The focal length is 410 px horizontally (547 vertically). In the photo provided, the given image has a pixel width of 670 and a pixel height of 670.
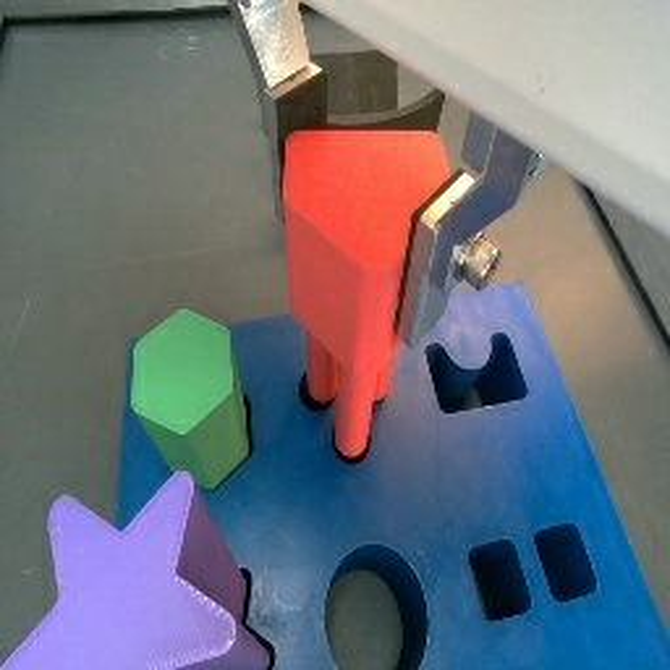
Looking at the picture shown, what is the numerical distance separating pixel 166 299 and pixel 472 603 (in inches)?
9.22

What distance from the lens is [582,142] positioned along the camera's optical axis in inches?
2.40

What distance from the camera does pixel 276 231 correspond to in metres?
0.320

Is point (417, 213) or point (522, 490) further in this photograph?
point (522, 490)

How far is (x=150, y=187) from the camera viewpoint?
1.088 feet

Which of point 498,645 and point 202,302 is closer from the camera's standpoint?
point 498,645

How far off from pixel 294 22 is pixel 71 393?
0.718 feet

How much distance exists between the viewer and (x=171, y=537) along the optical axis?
0.083 m

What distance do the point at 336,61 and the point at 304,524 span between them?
1.001 ft

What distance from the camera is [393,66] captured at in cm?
37.1

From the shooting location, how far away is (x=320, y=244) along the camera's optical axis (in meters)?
0.124

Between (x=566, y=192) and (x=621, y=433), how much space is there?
0.564ft

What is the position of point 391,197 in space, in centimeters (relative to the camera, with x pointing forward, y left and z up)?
(12.7, -2.0, 3.3)

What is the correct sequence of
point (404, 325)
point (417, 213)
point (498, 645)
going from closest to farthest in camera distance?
point (417, 213)
point (404, 325)
point (498, 645)

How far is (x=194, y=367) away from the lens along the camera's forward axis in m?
0.155

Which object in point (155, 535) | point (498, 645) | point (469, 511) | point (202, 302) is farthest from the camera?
point (202, 302)

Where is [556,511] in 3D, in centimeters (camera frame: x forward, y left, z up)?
(19.2, -10.8, -6.2)

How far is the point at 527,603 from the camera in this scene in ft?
0.582

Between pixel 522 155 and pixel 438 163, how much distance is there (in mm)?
50

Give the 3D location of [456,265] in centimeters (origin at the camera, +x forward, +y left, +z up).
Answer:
(11.4, -3.6, 1.5)

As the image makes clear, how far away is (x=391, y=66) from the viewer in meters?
0.370

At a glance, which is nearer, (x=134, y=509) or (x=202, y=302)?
(x=134, y=509)

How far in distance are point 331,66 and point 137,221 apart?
194 mm
